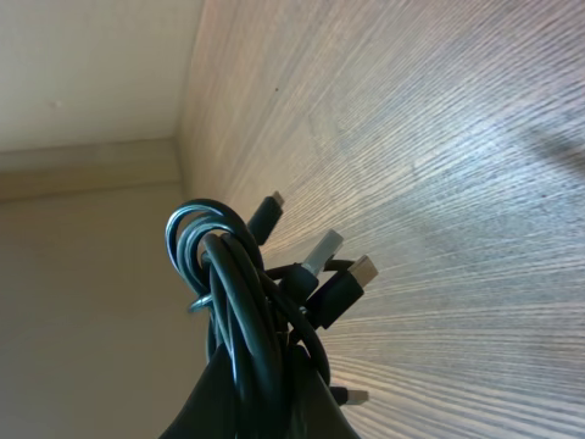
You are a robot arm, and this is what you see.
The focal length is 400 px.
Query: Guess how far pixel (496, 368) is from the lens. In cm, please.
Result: I'd estimate 23 centimetres.
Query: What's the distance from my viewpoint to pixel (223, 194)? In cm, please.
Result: Looks like 64 centimetres.
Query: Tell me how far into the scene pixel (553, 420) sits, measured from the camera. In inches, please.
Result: Approximately 8 inches.
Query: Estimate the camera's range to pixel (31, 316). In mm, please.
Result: Maybe 758 millimetres.
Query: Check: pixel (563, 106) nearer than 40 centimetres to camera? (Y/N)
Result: Y
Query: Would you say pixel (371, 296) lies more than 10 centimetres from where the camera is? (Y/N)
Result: Y
